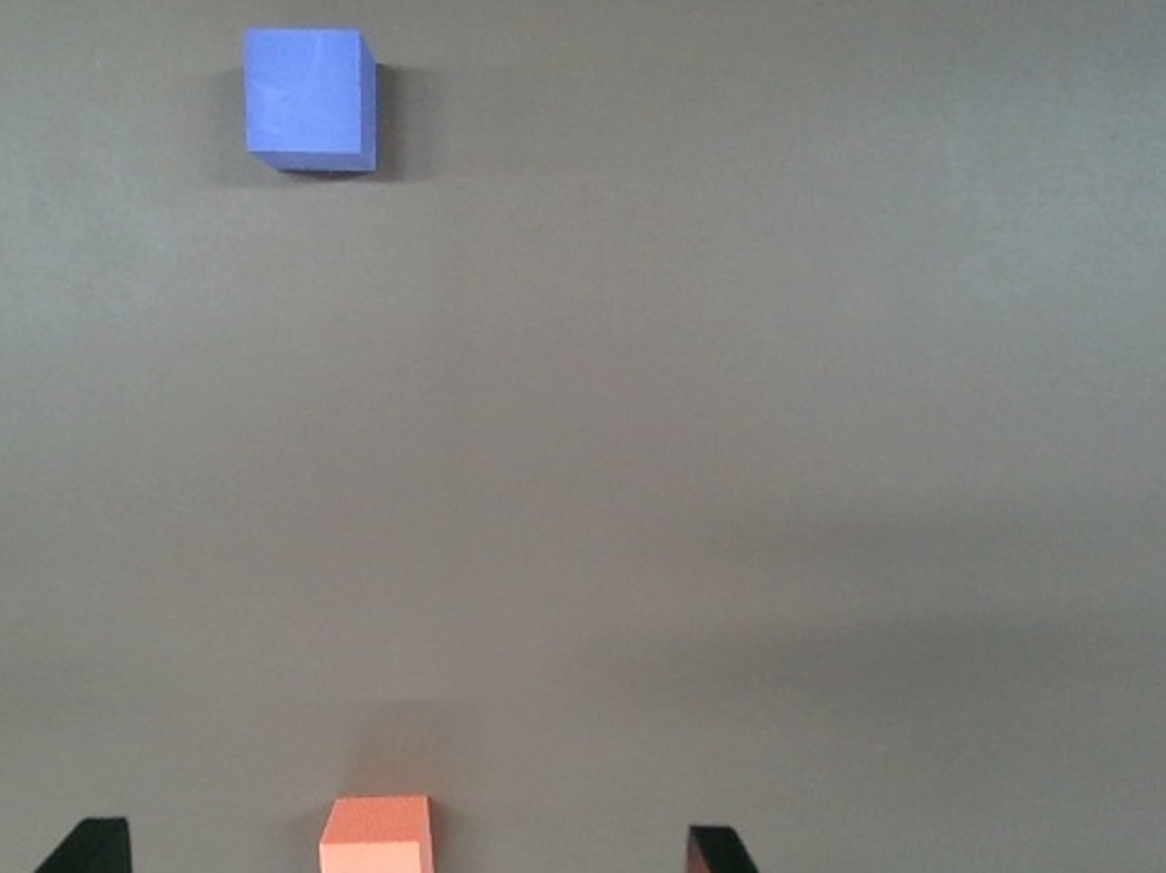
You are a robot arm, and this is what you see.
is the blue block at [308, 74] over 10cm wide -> no
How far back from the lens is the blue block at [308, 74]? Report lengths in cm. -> 47.4cm
